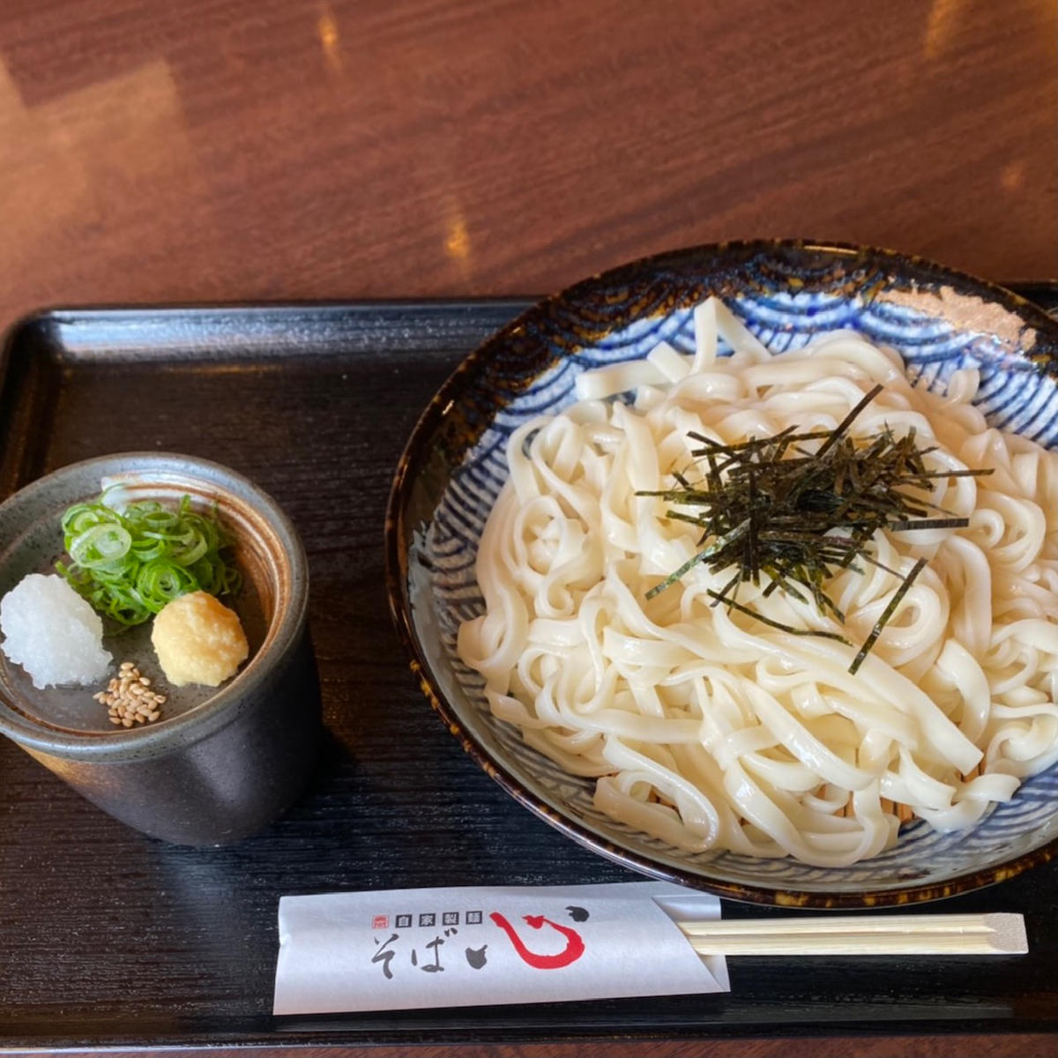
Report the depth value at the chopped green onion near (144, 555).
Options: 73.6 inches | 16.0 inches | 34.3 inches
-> 16.0 inches
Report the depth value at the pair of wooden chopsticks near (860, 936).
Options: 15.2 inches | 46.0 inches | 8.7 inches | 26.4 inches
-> 15.2 inches
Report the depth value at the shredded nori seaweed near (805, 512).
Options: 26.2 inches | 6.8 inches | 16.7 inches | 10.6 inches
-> 16.7 inches
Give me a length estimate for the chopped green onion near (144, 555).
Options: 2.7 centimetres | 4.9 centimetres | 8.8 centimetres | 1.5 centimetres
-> 4.9 centimetres
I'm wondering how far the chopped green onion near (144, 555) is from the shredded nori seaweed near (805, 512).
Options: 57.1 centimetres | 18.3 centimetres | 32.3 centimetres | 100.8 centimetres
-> 18.3 centimetres
